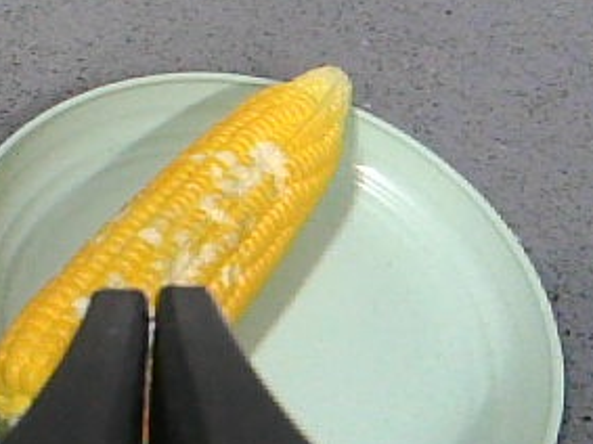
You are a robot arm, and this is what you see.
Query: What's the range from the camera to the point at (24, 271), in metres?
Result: About 0.337m.
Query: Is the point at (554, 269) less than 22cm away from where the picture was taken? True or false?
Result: False.
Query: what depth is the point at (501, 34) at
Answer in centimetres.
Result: About 50.5cm.
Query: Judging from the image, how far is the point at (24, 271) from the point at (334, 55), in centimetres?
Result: About 19.1cm.
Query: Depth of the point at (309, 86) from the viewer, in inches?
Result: About 14.7in.
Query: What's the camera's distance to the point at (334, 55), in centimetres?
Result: About 46.7cm.
